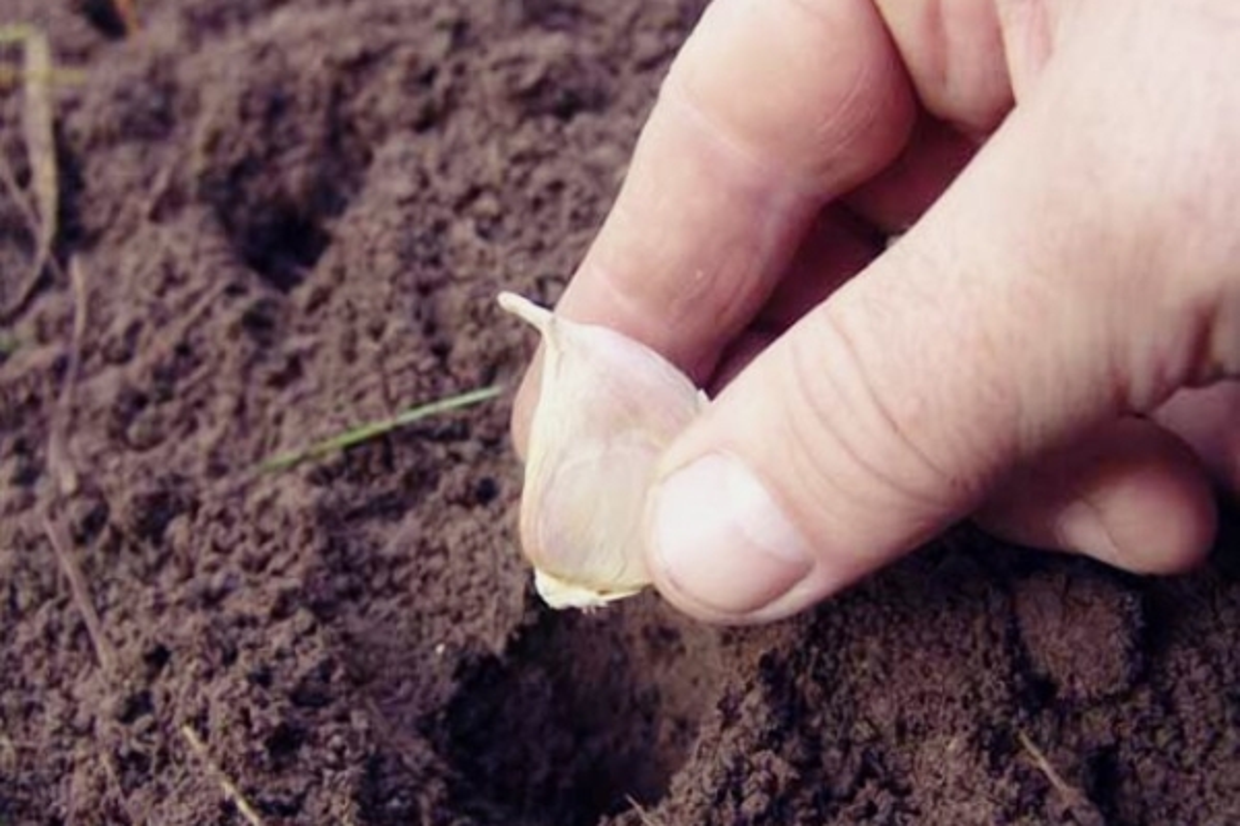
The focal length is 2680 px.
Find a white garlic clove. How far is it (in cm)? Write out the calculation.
Position in the image: (596, 455)
Opposite edges: (583, 604), (604, 327)
Apparent span = sqrt((604 - 583)^2 + (604 - 327)^2) = 278 px
Physical span: about 2.7 cm
Distance = focal length * physical span / apparent span = 2680 * 2.7 / 278 = 26.0 cm
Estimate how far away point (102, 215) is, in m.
0.34
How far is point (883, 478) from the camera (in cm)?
23.6
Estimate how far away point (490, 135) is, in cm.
33.2
